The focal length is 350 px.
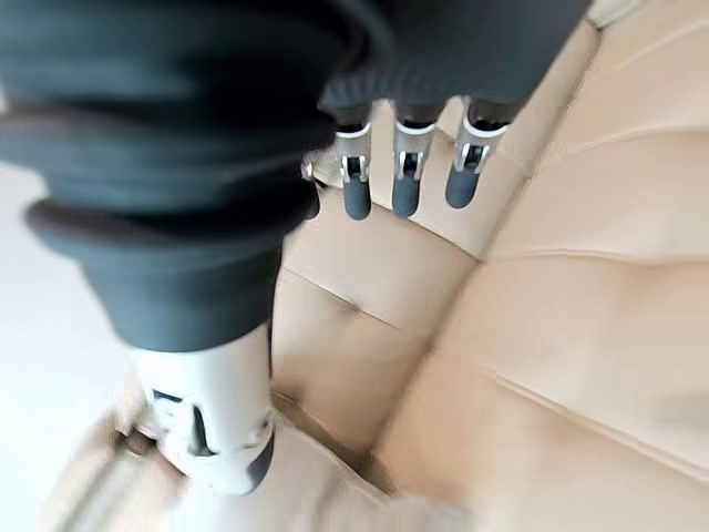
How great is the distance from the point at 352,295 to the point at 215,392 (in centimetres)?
60.9

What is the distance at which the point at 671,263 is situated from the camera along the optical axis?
0.352 m

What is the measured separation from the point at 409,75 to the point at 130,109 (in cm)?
5.0

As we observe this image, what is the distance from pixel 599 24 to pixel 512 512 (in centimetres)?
88.5

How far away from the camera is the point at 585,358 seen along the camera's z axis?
0.372m

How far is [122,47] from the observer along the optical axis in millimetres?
37

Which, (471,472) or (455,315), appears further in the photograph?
(455,315)

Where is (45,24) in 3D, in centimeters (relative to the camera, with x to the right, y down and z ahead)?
(-3.0, -2.7, 3.6)

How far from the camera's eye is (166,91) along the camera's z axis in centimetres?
4.1

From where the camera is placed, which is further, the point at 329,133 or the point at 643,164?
the point at 643,164

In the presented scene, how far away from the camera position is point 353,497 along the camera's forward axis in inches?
15.71

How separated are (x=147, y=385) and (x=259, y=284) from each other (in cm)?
2.9

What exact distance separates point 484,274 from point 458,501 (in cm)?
34.1

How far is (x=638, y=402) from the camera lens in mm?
311

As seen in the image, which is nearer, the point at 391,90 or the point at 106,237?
the point at 106,237

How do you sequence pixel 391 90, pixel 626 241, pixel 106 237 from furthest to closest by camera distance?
pixel 626 241 > pixel 391 90 > pixel 106 237

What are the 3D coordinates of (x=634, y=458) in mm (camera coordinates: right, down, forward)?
(247, 147, 292)

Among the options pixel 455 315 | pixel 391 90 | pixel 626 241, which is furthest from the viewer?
pixel 455 315

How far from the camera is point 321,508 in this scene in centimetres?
39.1

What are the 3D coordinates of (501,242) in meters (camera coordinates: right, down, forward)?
(0.276, -0.069, 0.597)

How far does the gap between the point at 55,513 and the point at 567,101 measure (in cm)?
116.7

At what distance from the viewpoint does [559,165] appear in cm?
57.1

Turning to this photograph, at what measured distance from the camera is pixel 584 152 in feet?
1.768
